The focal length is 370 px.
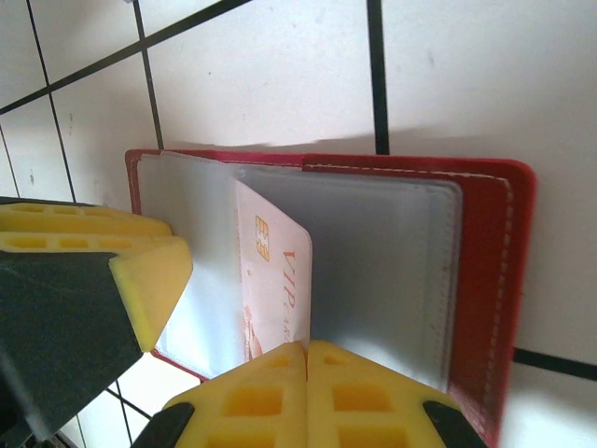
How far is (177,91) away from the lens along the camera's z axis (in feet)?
0.458

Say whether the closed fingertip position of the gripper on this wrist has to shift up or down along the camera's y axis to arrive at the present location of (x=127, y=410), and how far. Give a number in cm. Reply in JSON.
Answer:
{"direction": "down", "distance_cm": 8.9}

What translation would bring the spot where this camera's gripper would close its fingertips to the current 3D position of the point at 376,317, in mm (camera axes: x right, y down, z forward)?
(20, -9, 11)

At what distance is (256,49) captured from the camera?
11.3cm

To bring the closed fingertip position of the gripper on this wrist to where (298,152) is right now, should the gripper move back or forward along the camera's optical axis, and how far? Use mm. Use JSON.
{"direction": "forward", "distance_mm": 19}

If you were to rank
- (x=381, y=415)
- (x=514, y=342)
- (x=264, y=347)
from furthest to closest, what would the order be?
1. (x=264, y=347)
2. (x=514, y=342)
3. (x=381, y=415)

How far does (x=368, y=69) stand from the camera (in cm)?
9.3

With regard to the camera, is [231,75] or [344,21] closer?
[344,21]

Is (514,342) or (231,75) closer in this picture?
(514,342)

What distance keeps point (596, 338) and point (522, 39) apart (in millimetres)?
63

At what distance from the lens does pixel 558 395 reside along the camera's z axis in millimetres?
84

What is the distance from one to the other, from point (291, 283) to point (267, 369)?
0.074 ft

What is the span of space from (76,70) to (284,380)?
189 millimetres

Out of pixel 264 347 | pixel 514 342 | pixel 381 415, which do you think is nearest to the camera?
pixel 381 415

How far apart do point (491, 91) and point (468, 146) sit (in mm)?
12

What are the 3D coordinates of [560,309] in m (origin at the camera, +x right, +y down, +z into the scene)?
(0.057, 0.018, 0.079)

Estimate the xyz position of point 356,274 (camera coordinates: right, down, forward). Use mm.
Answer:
(17, 13, 104)

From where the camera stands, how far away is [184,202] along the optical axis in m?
0.143

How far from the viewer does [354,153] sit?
0.101m

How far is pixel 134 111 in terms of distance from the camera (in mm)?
160

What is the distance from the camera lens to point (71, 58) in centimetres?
18.2

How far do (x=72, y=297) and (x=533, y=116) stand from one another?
4.76 inches

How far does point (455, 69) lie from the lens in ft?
0.266

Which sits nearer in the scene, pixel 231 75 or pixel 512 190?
pixel 512 190

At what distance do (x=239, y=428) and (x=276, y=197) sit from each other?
0.071 m

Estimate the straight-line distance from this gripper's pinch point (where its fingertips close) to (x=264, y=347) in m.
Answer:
0.024

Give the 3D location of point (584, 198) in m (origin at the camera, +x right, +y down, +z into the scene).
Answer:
(0.057, -0.006, 0.072)
